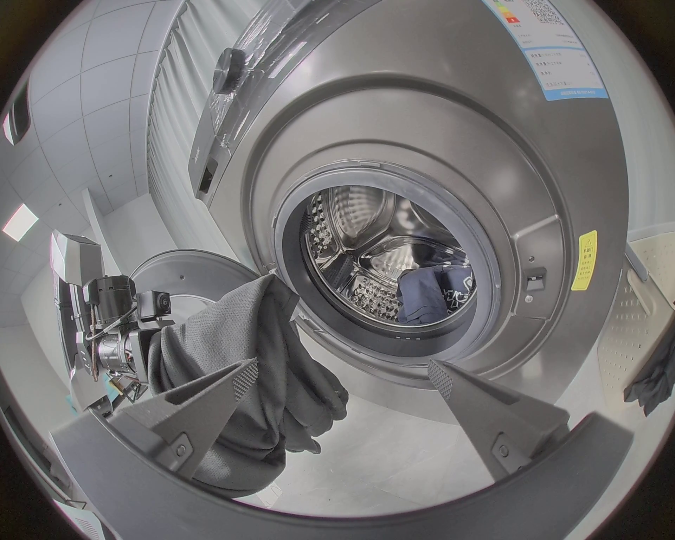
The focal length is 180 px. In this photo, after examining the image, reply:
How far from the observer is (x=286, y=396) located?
13.8 cm

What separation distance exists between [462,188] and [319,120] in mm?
136

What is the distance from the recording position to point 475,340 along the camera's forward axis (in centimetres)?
17.7

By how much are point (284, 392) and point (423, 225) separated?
1.399ft

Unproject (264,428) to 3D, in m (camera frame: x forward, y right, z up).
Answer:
(0.120, -0.064, -0.139)

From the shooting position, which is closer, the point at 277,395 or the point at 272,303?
the point at 277,395

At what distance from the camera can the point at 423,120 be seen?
0.332ft

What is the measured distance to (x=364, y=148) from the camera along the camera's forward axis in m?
0.139

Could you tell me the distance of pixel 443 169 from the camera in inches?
4.58

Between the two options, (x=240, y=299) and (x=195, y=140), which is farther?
(x=195, y=140)

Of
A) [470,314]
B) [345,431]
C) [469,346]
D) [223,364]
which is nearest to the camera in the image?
[223,364]

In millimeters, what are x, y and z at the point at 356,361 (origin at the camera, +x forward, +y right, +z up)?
(384, 42, -209)

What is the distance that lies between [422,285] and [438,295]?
1.67 inches

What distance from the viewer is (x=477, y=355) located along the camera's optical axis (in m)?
0.189

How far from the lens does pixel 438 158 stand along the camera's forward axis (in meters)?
0.114

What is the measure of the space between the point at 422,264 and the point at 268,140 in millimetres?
503

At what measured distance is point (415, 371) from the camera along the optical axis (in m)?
0.288

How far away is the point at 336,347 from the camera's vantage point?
0.398m

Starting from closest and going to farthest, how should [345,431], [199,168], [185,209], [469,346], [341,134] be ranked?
[341,134], [469,346], [199,168], [345,431], [185,209]

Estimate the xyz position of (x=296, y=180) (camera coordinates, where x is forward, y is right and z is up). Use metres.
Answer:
(0.189, -0.047, 0.100)

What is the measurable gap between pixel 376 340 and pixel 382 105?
14.04 inches

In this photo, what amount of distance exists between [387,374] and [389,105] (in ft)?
1.377

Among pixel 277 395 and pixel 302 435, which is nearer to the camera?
pixel 277 395
